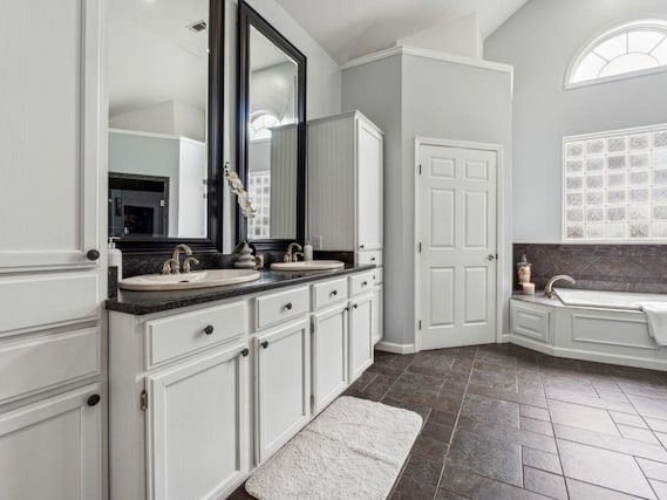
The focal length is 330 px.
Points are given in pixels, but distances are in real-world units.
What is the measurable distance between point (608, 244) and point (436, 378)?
2.91 meters

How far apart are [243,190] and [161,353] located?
51.2 inches

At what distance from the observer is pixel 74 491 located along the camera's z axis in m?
1.04

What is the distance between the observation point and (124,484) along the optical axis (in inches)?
42.8

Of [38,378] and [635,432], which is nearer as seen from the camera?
[38,378]

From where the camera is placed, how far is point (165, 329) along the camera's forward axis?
111 cm

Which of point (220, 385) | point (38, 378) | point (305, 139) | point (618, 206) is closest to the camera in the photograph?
point (38, 378)

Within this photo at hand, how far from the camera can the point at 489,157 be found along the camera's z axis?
3.46m

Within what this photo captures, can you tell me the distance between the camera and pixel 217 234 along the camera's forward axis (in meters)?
2.10

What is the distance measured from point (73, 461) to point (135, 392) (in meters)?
0.29

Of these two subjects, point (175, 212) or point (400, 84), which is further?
point (400, 84)

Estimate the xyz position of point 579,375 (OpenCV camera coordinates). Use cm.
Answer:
(203, 103, 270)

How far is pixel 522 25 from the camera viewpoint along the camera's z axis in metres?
4.33

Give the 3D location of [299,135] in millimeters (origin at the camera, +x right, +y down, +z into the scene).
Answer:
(-296, -1006, 2906)

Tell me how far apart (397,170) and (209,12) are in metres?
2.00

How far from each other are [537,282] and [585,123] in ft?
6.71

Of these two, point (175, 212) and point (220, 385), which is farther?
point (175, 212)

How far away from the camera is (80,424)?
106cm

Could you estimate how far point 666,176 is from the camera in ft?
12.3

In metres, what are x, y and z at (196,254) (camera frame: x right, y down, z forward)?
(-0.81, 0.03, 1.97)

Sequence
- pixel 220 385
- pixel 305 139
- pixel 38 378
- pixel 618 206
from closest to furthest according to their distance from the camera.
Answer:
1. pixel 38 378
2. pixel 220 385
3. pixel 305 139
4. pixel 618 206

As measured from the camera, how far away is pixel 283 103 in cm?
272

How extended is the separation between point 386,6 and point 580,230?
3468 millimetres
